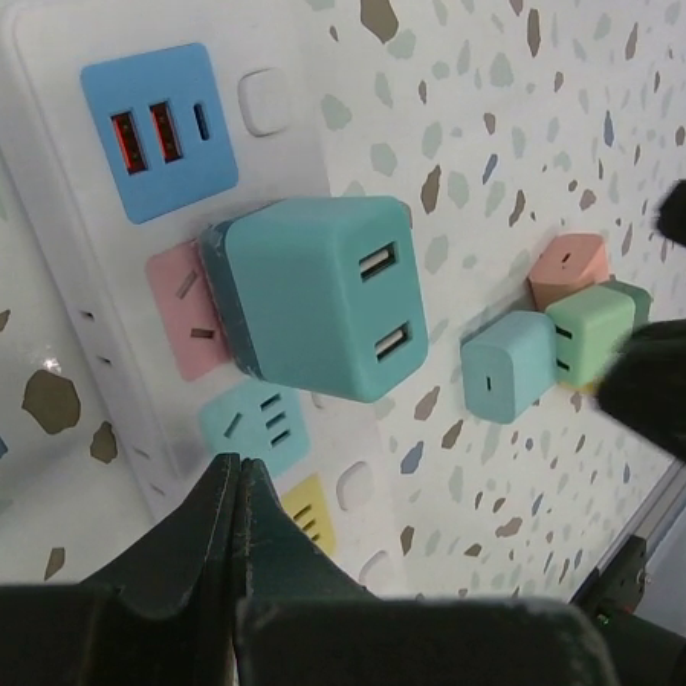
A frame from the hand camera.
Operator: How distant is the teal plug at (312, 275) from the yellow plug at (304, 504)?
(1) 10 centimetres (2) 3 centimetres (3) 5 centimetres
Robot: (1)
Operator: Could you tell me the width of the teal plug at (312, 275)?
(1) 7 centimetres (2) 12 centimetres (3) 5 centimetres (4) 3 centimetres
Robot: (3)
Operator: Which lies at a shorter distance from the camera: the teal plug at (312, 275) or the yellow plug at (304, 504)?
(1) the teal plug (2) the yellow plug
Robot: (1)
